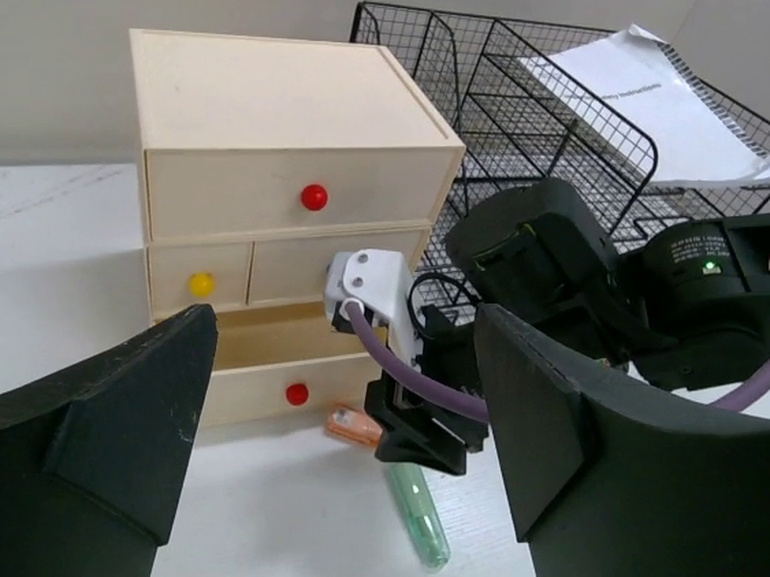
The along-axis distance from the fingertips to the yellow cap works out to 16cm.
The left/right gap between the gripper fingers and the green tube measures 4cm right.
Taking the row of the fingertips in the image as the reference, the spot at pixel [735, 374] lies below it.
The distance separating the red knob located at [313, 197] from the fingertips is 24cm.
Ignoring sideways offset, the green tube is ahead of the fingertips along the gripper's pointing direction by 5cm.
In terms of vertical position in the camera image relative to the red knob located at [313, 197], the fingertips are further down.
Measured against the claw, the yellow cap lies left.
